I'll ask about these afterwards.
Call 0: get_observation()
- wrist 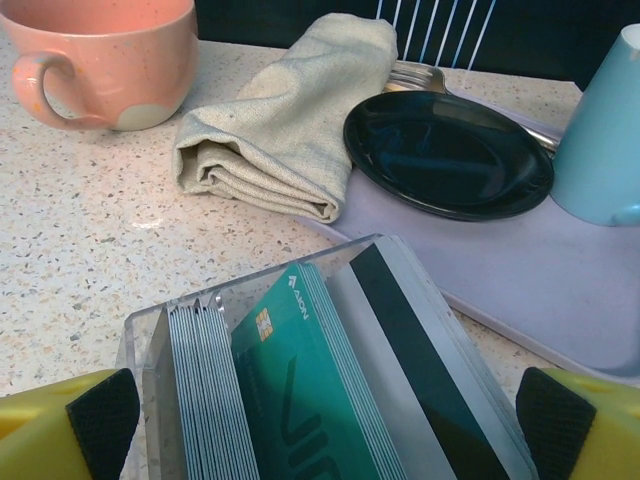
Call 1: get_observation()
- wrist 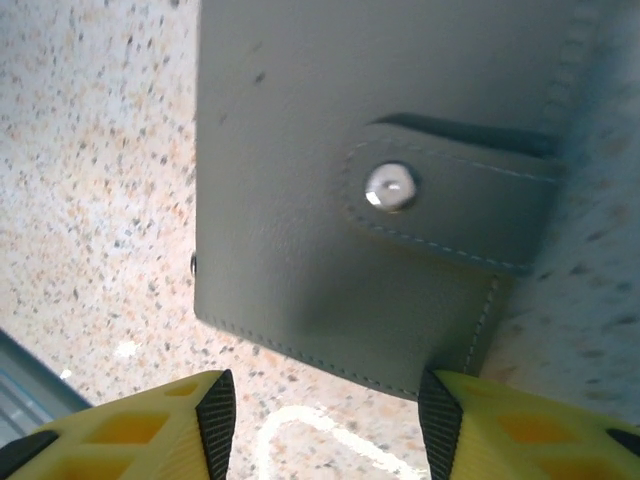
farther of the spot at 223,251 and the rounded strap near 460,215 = spot at 223,251
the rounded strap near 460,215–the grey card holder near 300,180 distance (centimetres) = 3
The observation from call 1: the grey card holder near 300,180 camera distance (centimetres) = 9
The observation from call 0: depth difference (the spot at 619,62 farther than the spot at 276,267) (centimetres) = 7
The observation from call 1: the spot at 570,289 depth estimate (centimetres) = 8
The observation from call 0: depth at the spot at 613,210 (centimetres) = 25
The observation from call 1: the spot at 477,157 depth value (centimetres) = 7
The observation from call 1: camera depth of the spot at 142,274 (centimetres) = 15
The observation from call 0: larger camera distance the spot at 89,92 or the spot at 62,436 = spot at 89,92
